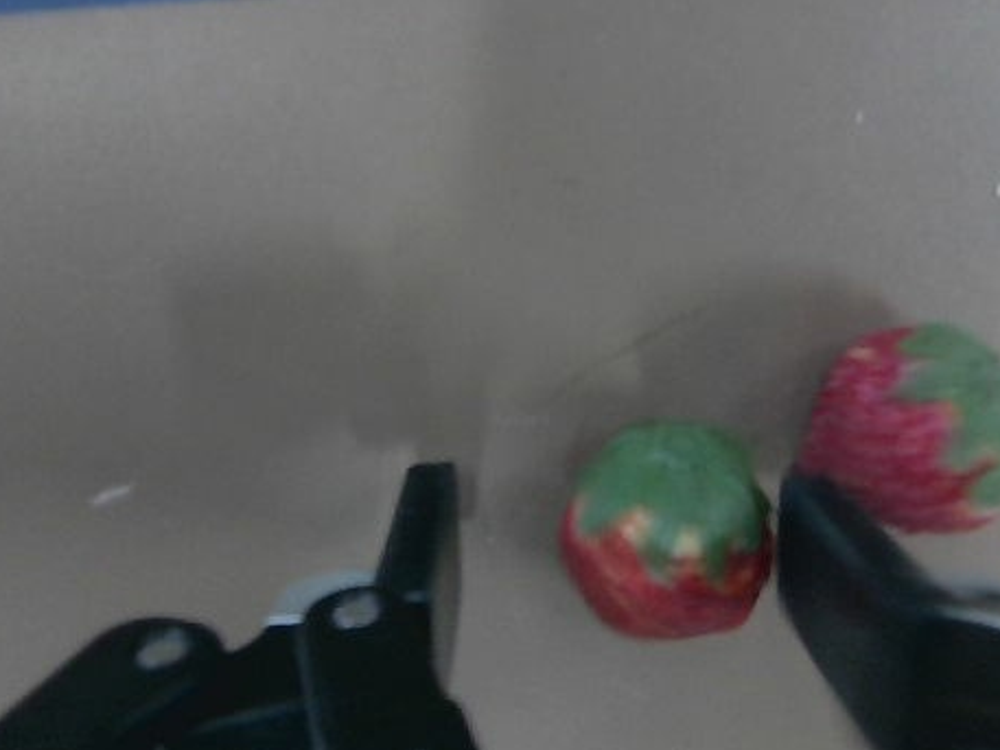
1. Planning a pinch grasp on the small red strawberry at <666, 525>: how wide is it?
3 cm
2. How far from the camera would you say the small red strawberry at <666, 525> is?
14 cm
